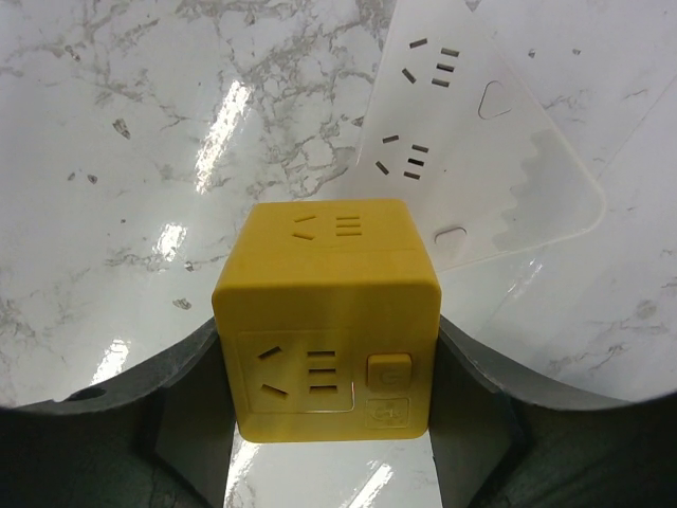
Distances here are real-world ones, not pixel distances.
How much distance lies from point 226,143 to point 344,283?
14.8cm

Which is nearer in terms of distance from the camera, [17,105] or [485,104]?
[485,104]

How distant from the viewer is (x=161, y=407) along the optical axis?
2.87 inches

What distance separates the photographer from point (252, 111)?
0.217 meters

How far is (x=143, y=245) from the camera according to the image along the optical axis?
0.783ft

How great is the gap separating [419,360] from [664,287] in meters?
0.223

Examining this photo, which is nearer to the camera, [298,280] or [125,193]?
[298,280]

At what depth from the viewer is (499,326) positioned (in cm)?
25.7

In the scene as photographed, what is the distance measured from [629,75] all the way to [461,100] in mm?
103

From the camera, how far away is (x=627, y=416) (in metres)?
0.043

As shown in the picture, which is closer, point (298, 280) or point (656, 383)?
point (298, 280)

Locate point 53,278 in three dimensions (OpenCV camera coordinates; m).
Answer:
(-0.169, 0.014, 0.245)

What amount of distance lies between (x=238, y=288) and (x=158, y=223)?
15.4 centimetres

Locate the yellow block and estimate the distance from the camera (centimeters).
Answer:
(327, 318), 10.7 centimeters

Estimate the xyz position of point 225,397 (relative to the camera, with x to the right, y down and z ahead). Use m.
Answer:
(-0.031, 0.039, 0.114)

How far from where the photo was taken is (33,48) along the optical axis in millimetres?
206

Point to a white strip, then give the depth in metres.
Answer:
[487,137], 0.186 metres

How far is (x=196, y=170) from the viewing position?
0.226 meters

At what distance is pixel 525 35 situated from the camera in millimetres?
206
